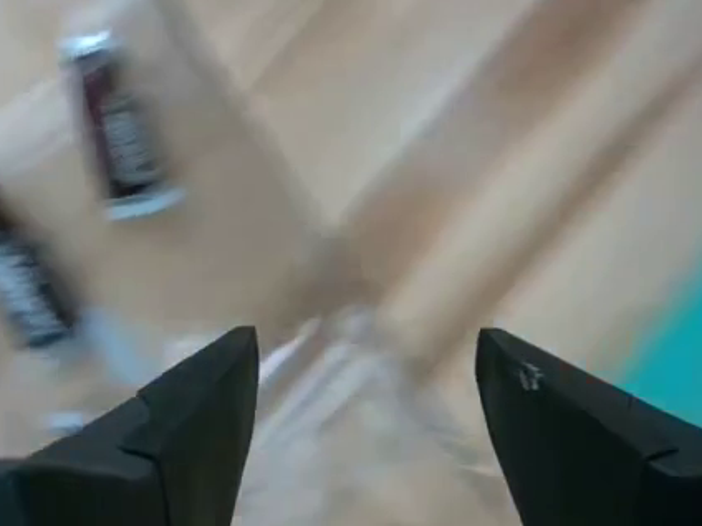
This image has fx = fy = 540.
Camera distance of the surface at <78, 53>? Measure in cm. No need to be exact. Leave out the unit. 22
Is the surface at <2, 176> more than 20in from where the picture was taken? No.
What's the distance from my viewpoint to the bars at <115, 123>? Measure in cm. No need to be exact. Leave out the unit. 22
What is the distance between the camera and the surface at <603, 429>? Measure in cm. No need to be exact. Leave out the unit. 7
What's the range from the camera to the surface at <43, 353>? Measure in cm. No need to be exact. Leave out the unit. 23
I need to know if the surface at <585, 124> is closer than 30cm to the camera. Yes.
